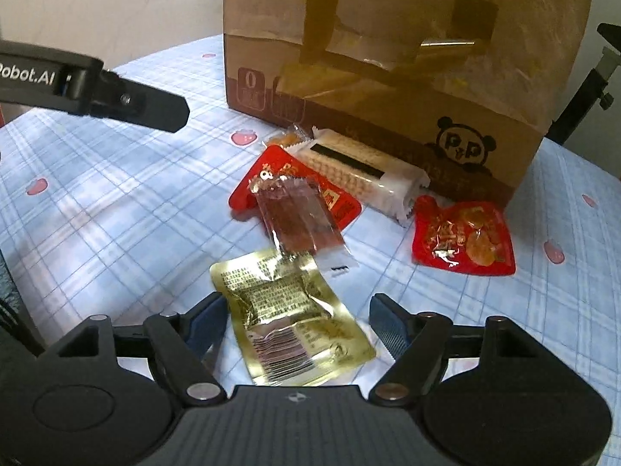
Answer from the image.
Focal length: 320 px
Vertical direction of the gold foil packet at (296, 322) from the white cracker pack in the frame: down
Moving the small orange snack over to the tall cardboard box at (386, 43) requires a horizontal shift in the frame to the right.
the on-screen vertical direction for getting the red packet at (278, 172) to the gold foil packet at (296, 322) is down
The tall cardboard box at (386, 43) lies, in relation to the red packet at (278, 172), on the right side of it in the image.
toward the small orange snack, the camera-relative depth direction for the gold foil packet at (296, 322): farther
